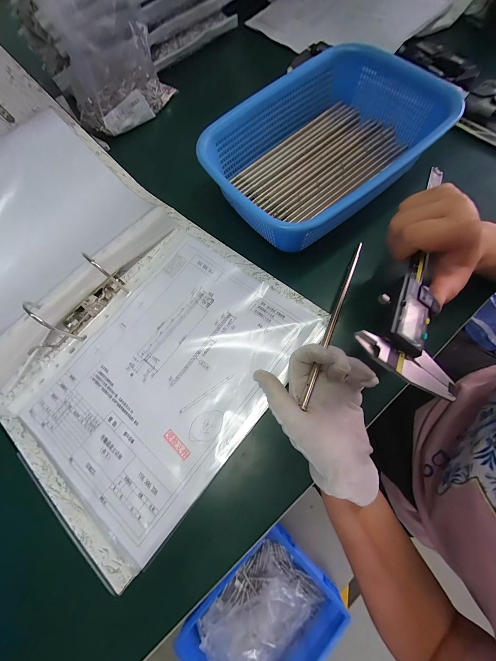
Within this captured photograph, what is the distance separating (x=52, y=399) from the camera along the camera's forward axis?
0.30 m

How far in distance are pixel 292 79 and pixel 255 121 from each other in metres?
0.07

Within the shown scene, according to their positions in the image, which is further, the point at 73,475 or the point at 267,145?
the point at 267,145

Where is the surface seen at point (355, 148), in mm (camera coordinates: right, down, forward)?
(152, -257, 360)

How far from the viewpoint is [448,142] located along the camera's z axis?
0.34 m

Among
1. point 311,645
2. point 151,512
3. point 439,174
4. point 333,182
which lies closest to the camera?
point 151,512

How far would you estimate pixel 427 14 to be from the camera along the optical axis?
417 mm

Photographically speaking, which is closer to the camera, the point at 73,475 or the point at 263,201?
the point at 73,475

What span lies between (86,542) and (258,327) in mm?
280

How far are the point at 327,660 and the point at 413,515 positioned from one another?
2.049 feet

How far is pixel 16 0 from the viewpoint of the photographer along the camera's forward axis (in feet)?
1.24

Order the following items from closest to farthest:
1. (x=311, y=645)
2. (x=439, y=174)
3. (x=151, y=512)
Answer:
(x=151, y=512) → (x=439, y=174) → (x=311, y=645)

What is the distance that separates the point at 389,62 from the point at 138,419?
0.53 m

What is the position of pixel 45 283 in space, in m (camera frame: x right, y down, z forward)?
(-0.289, -0.068, 0.364)

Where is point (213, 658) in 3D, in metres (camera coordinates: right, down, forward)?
(-0.094, 0.886, 0.688)

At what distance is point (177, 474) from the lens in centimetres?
26.0

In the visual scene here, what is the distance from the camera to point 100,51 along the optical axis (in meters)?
0.40

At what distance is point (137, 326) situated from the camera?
1.043 feet

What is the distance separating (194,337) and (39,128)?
343 mm

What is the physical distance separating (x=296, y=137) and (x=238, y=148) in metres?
0.09

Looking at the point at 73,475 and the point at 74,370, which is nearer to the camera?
the point at 73,475

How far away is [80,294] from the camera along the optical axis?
1.014ft

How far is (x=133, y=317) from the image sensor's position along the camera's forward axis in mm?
321
